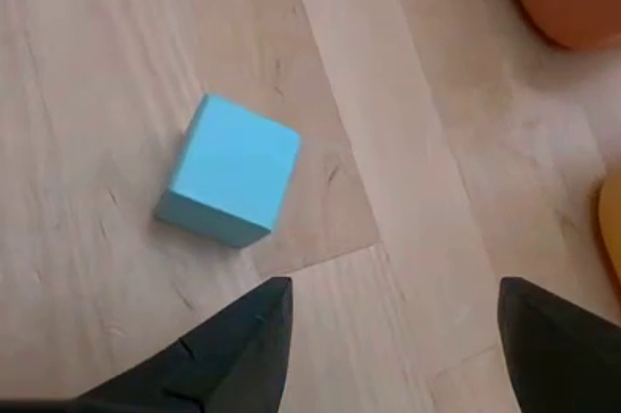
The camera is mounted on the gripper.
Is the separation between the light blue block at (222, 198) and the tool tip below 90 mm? yes
